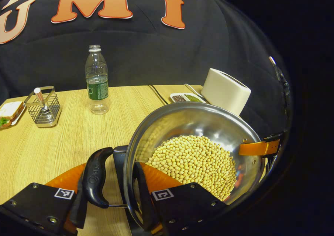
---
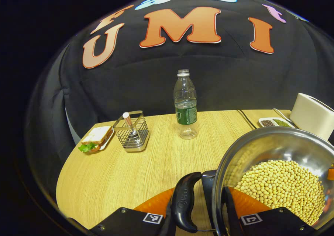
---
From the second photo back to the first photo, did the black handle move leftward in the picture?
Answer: yes
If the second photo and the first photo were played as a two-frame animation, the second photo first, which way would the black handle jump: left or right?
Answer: left
